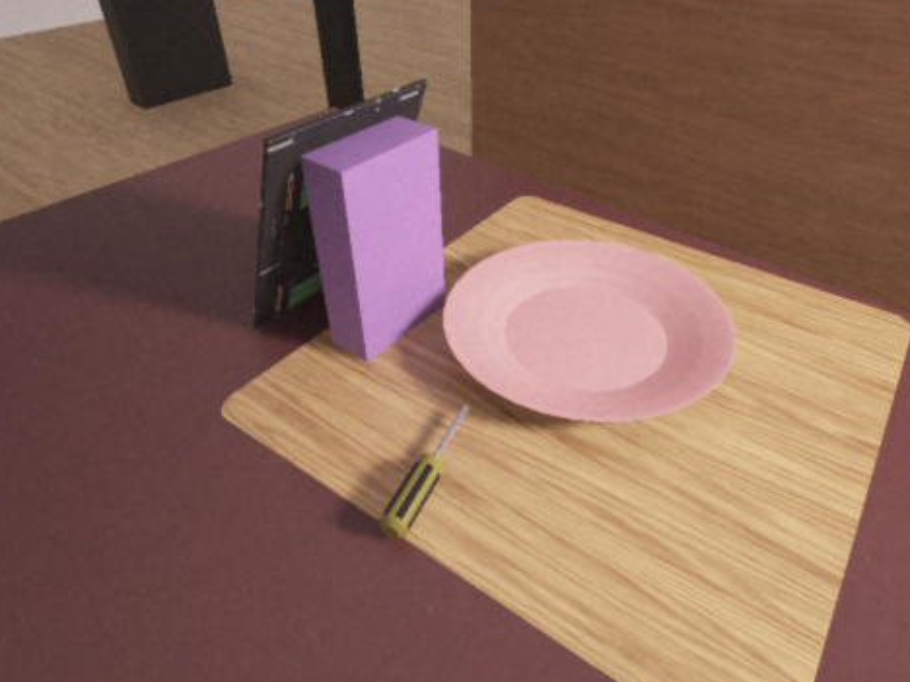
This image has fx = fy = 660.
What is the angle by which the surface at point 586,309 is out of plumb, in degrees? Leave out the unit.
90

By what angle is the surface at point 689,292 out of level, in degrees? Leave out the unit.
25

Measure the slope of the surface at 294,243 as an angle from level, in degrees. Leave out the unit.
69

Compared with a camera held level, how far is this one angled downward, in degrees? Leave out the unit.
40

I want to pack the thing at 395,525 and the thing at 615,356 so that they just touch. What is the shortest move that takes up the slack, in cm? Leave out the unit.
1.8

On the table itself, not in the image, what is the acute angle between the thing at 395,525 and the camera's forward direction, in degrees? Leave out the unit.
26

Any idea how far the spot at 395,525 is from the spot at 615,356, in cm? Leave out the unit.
21.3

